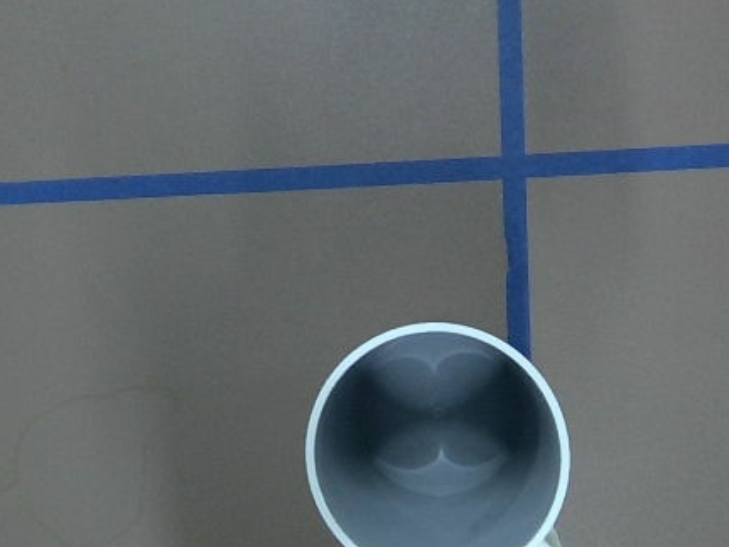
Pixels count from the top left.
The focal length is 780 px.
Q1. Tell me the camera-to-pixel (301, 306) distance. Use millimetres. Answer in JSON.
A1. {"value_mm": 348}

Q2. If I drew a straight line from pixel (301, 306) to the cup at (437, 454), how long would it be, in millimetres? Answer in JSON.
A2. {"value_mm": 89}

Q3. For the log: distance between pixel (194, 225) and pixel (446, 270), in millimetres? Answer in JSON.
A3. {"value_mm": 114}

